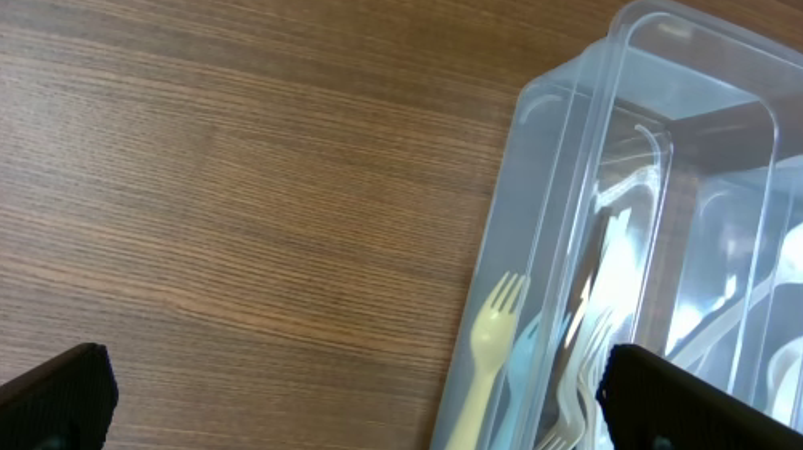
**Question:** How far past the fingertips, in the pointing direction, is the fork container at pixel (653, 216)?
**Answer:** Roughly 21.3 centimetres

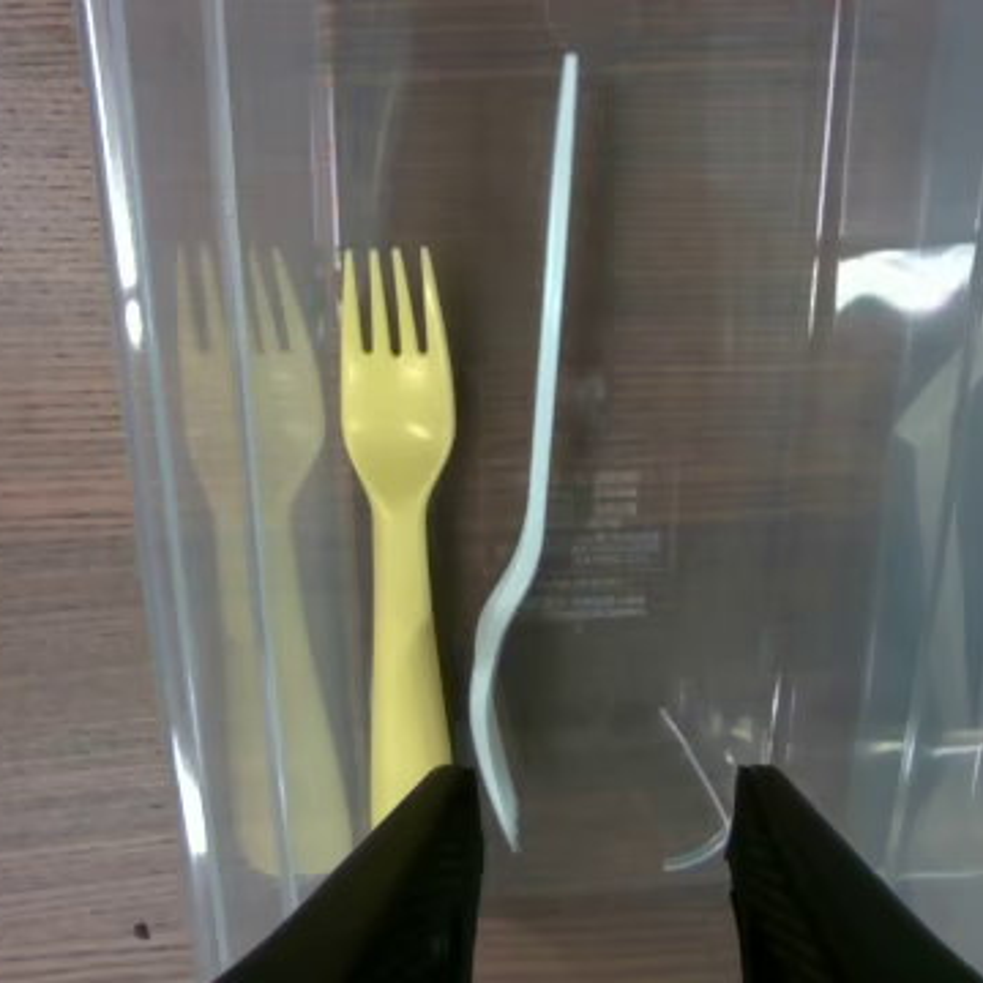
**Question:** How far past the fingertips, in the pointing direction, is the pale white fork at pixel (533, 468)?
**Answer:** Roughly 12.9 centimetres

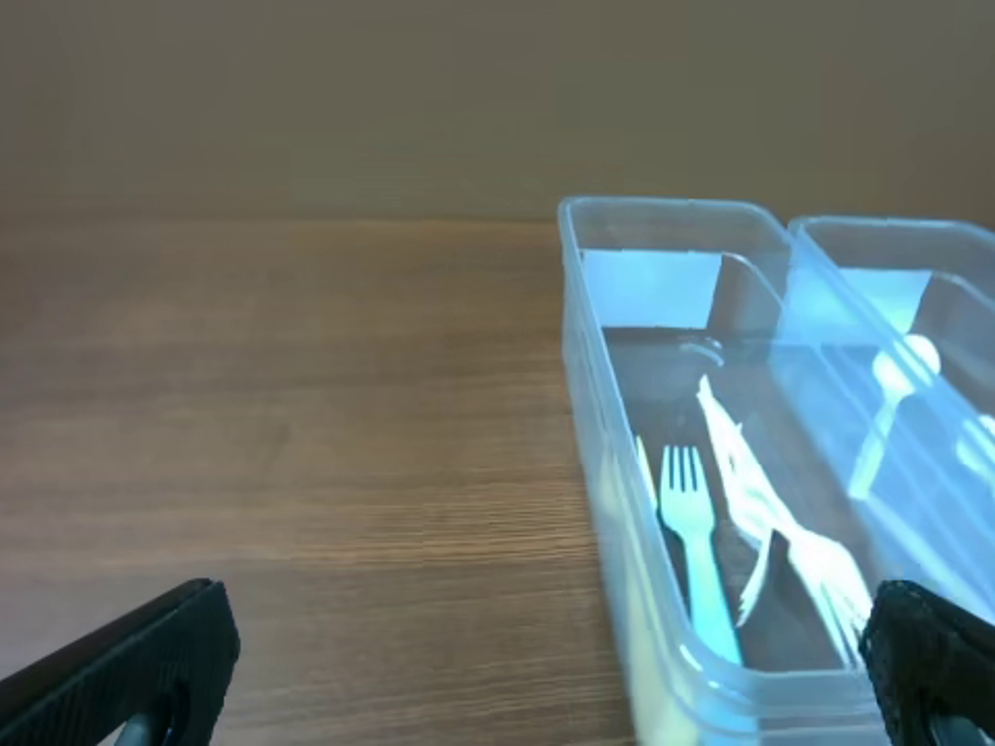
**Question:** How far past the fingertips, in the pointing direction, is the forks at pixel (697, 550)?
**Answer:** Roughly 17.8 centimetres

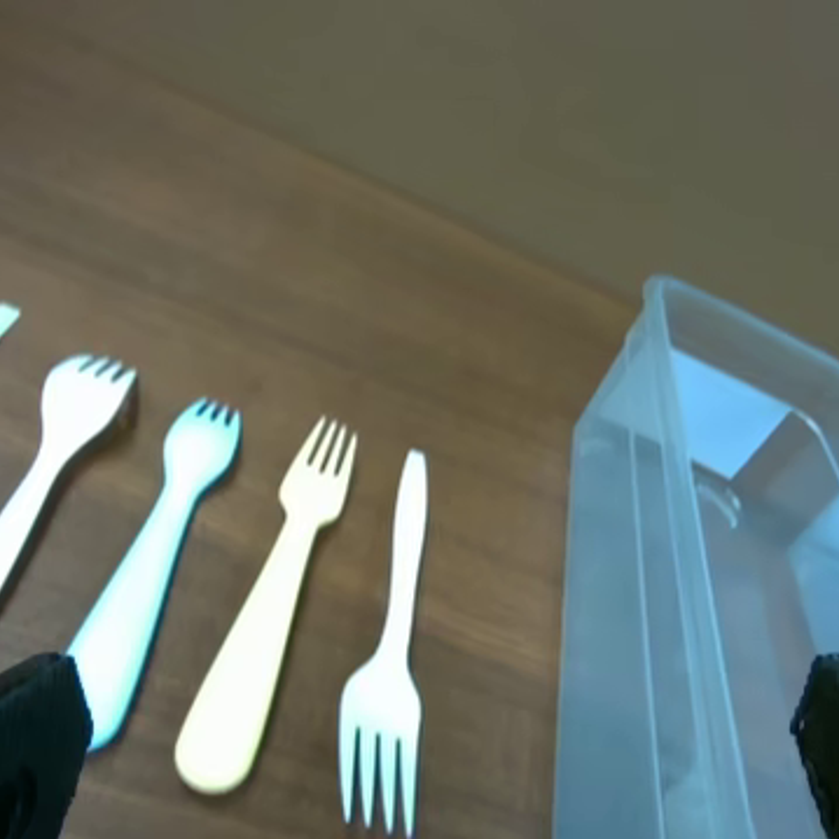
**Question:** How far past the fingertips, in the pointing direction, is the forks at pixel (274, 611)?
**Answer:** Roughly 13.4 centimetres

